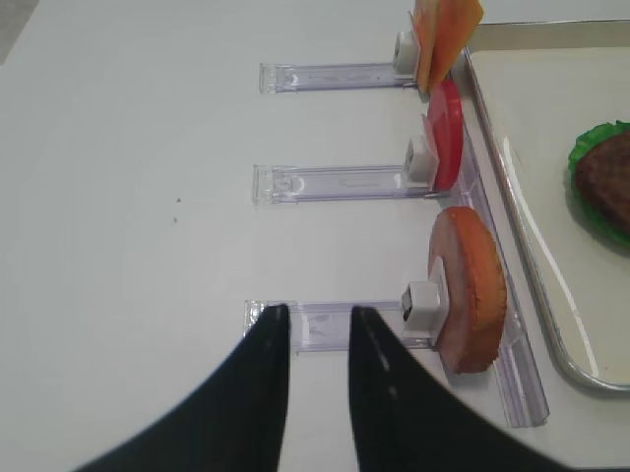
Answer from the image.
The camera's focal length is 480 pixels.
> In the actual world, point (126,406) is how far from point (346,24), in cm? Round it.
approx 44 cm
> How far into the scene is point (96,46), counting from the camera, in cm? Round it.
54 cm from the camera.
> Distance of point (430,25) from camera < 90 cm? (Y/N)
Y.
